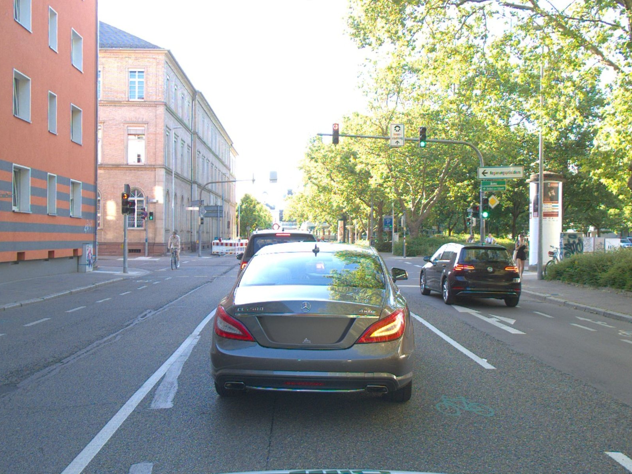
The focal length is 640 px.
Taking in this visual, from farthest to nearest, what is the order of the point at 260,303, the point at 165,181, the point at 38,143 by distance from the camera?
the point at 165,181
the point at 38,143
the point at 260,303

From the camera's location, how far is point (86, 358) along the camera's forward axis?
323 inches

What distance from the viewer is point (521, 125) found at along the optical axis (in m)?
57.3

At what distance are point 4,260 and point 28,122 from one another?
14.6 ft

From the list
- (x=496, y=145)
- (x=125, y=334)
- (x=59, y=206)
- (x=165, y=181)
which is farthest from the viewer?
(x=496, y=145)

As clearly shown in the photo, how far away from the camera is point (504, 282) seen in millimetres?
14340

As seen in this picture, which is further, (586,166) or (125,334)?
(586,166)

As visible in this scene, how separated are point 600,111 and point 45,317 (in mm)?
14150

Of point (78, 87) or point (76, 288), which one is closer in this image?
point (76, 288)

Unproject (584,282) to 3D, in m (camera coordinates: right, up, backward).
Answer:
(8.26, -1.34, -19.78)

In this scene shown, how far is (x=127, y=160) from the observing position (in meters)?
44.0

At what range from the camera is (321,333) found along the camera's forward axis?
17.0ft

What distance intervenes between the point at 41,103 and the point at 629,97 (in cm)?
1849

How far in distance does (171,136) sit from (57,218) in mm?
24960

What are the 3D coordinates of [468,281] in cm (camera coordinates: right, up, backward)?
(344, -97, -1444)

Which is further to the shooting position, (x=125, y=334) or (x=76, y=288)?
(x=76, y=288)

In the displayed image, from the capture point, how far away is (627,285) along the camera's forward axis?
17.3m

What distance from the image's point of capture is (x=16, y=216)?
19176mm

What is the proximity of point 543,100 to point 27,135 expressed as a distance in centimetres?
1741

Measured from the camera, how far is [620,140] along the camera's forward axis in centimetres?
1836

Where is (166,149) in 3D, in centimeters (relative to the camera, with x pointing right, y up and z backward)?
(-1057, 595, -4503)

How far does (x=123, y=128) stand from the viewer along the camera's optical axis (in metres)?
43.9

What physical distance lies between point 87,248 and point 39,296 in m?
9.87
